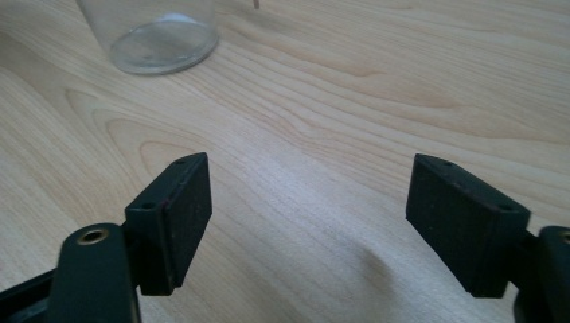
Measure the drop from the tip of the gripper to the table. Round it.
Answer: 1 inch
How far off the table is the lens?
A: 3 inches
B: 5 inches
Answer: B
